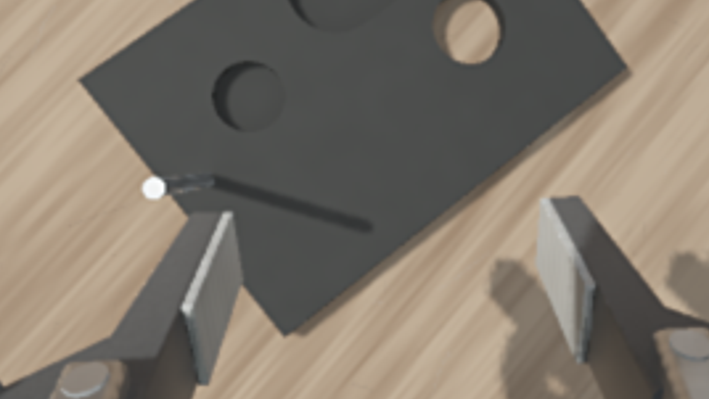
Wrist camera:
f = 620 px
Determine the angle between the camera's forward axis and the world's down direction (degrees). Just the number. 5
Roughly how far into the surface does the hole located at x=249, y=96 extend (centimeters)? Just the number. 0.5
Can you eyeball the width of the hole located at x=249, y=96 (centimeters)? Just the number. 2.3
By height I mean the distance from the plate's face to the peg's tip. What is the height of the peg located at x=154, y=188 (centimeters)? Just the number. 6.6
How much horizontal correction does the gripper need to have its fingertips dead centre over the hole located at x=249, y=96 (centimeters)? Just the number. 4.9
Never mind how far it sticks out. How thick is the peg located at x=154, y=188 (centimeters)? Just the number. 0.4
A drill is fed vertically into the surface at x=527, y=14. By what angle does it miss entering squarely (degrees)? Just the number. 0
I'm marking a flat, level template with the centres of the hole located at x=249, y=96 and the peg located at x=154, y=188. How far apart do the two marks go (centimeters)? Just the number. 3.0
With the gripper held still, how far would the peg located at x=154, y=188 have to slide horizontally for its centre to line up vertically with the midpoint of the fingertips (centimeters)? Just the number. 4.8
